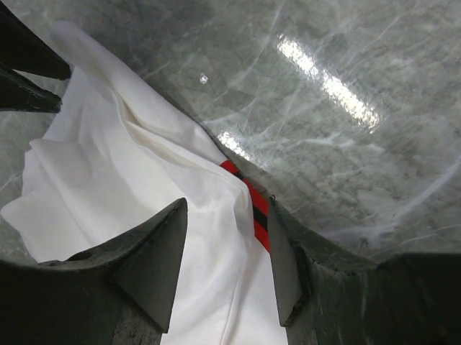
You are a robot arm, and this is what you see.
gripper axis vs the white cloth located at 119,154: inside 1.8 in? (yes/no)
No

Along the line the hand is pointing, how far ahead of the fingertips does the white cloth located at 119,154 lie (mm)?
83 mm

